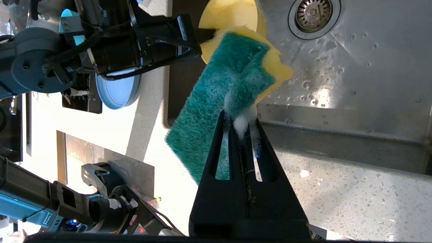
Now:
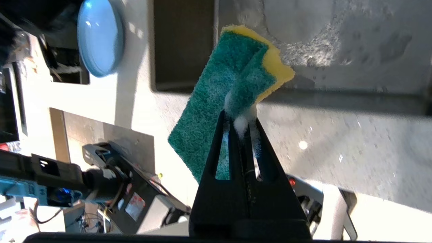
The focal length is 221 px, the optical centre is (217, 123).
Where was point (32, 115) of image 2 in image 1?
[38, 136]
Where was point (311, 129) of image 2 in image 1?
[320, 179]
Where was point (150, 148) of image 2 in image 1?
[150, 171]
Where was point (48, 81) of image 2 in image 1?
[60, 106]
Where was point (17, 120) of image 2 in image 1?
[23, 140]
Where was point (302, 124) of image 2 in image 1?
[312, 173]
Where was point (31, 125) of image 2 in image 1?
[36, 146]
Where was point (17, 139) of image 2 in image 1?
[21, 159]
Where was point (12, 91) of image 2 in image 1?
[22, 111]
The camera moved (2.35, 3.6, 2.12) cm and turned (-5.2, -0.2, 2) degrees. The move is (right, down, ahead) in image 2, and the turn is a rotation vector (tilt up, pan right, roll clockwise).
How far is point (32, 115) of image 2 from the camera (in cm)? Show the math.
Match in image 1: (38, 136)
Lens distortion: small
Corrected for the turn = (38, 136) rotated by (5.2, 0.2, -2) degrees = (40, 122)
Shift in x = 40 − 32 = 8 px, too small to triangulate
Depth by eye ≈ 105.2 cm
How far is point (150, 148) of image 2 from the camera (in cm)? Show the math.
Match in image 1: (150, 171)
Lens distortion: small
Corrected for the turn = (150, 171) rotated by (5.2, 0.2, -2) degrees = (153, 153)
Shift in y = 153 − 148 = 5 px, too small to triangulate
Depth by eye ≈ 191.0 cm
